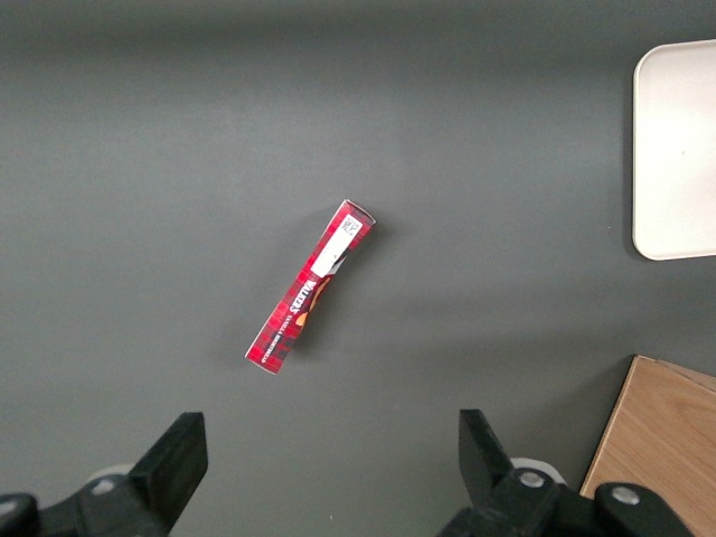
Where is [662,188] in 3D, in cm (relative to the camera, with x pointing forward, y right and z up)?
(56.3, 39.4, 11.2)

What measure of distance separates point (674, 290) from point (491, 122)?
1.111 feet

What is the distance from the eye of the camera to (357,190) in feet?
1.83

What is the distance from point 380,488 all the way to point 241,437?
0.21 metres

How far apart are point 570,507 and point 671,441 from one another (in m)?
0.53

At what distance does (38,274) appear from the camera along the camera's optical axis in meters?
0.57

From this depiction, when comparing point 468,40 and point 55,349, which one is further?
point 55,349

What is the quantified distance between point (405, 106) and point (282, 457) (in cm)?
50.2

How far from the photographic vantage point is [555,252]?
57.2 centimetres

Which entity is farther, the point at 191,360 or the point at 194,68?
the point at 191,360

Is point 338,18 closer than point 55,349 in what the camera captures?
Yes

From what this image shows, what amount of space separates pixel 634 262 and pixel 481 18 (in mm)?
373

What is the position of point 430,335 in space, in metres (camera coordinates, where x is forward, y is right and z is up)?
(0.588, 0.093, -0.082)

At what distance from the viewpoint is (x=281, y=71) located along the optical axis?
0.54 metres

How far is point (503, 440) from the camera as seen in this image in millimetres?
619

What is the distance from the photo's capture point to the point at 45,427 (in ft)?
1.97

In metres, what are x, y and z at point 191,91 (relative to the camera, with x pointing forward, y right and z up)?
(0.537, -0.211, 0.228)

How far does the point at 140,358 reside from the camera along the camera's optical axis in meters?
0.59

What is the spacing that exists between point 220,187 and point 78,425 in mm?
390

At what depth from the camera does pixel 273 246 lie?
1.863 ft

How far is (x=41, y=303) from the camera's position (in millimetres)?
575
